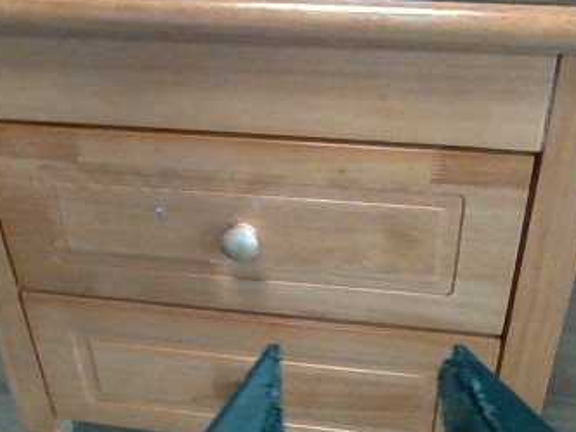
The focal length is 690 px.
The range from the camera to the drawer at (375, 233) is 466 mm.
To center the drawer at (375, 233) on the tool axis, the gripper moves 46 mm right and 180 mm down.
